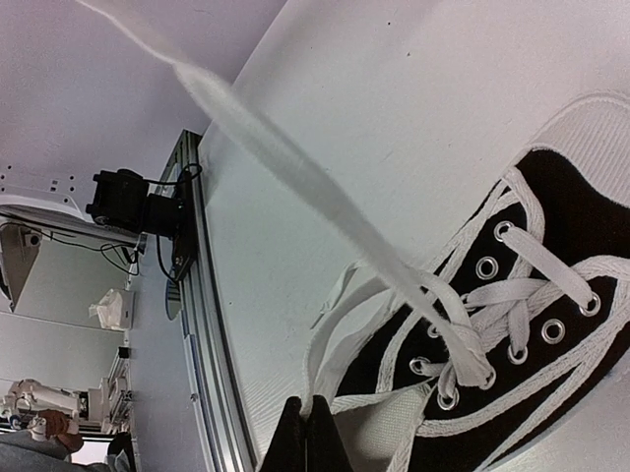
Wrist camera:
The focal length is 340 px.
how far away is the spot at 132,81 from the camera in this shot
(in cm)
49.0 cm.
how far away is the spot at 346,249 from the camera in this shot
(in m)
0.246 m.
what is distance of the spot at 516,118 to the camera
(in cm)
15.7 cm.
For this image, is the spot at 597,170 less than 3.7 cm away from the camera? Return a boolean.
False
